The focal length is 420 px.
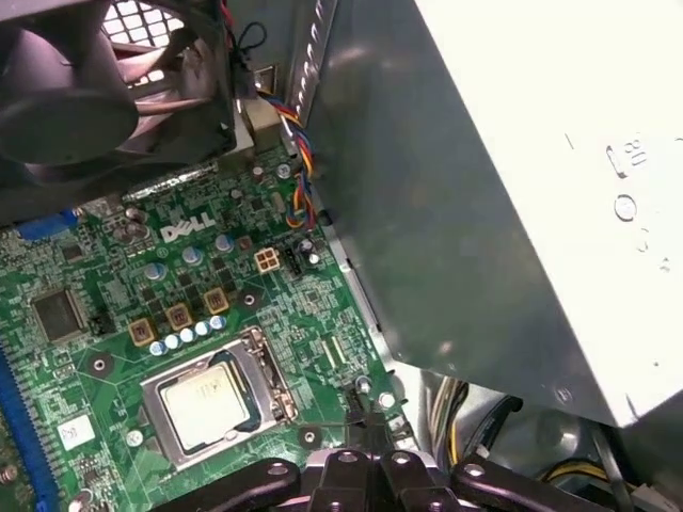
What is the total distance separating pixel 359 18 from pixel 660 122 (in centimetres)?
8.2

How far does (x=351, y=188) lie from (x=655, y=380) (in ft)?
0.419

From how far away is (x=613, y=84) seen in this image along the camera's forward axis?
3.89 inches

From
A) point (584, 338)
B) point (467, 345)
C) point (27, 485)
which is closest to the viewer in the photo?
point (584, 338)

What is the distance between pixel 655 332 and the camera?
9.2 cm

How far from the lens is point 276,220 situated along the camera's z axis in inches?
8.79

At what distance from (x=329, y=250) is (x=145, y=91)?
111 millimetres

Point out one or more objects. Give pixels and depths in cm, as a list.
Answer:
- big grey metal box (479,214): 10.3 cm
- cpu (201,398): 19.8 cm
- round black fan (117,91): 11.4 cm

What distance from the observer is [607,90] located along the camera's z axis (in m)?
0.098

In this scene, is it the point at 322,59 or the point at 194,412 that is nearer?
the point at 322,59

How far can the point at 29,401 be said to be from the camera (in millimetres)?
189

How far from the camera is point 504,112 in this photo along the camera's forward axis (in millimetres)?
93

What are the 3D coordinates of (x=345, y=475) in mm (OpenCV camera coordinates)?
(1, 51, 99)

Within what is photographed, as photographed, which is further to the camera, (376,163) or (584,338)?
(376,163)

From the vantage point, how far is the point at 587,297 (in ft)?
0.295

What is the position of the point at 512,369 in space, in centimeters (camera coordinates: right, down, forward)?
(4.8, 3.1, 11.8)

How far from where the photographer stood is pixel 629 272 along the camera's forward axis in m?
0.093
